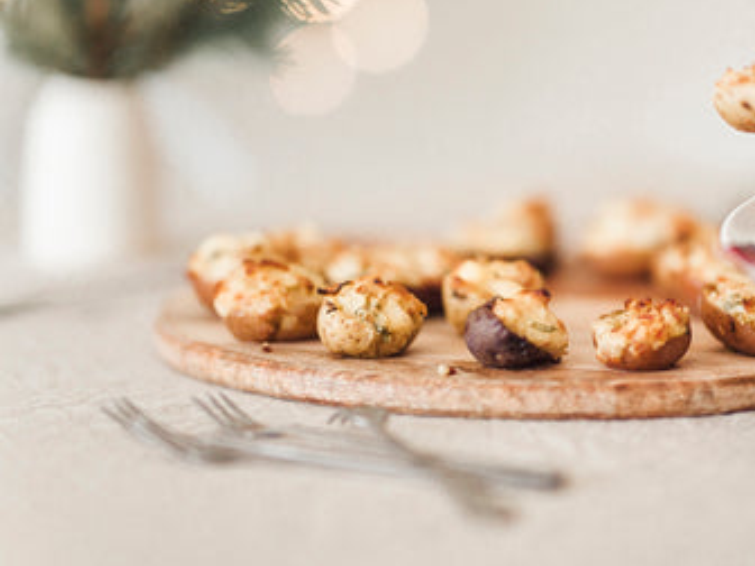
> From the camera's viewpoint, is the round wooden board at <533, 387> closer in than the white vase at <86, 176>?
Yep
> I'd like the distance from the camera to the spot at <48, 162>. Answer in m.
1.199 metres
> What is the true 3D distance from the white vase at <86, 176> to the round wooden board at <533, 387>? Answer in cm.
52.9 centimetres
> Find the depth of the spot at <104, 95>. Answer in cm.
119.6 centimetres
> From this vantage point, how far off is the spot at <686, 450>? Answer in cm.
76.5 centimetres
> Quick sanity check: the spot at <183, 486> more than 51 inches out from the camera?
Nope
